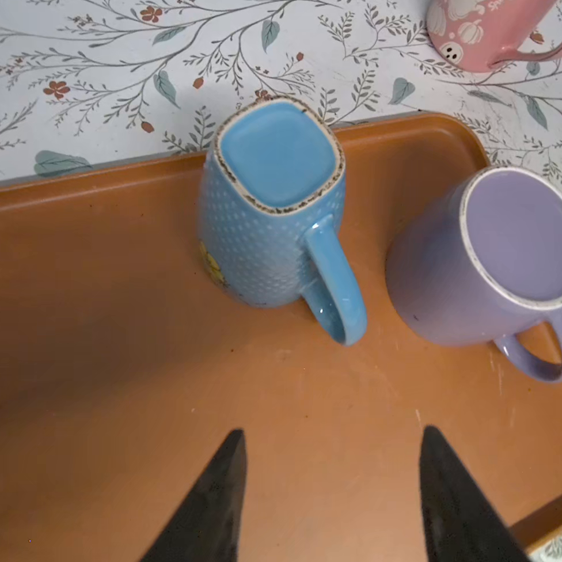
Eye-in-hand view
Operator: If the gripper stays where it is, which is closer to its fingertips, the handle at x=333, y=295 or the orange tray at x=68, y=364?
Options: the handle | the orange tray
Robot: the handle
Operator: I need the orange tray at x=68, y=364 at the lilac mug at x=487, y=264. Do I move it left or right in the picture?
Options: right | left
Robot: right
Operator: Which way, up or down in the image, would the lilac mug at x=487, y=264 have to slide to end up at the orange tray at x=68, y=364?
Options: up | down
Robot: down
